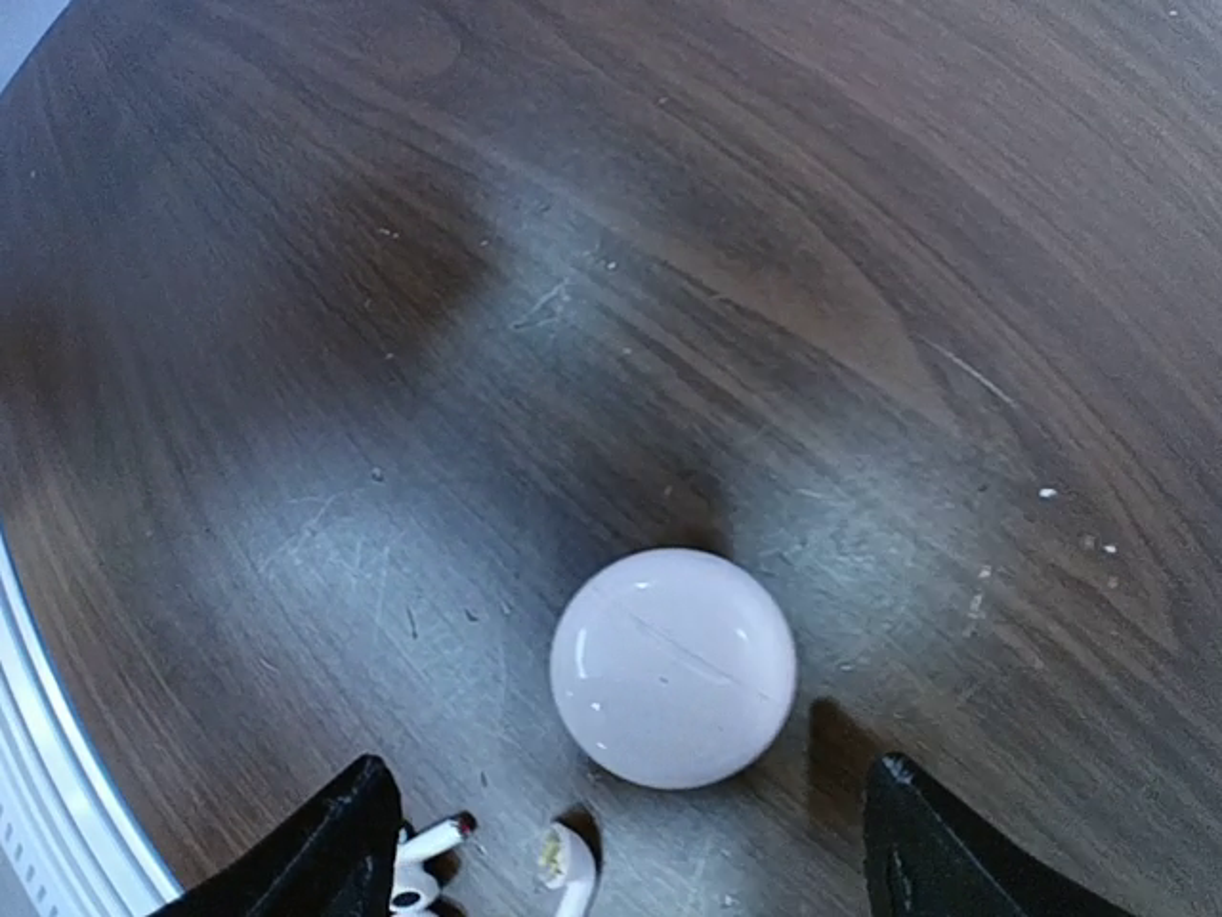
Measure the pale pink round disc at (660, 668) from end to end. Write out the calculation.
Real span ≈ 4.9 cm
Edge pixels: (550, 668), (795, 668)
Apparent span = 795 - 550 = 245 px
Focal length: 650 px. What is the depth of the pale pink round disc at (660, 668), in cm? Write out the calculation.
Distance = focal length · real span / apparent span = 650 · 4.9 / 245 = 13.0 cm
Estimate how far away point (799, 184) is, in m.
0.149
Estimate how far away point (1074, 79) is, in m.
0.138
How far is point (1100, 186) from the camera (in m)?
0.133
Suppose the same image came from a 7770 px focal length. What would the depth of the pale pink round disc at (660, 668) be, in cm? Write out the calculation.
Distance = focal length · real span / apparent span = 7770 · 4.9 / 245 = 155.4 cm
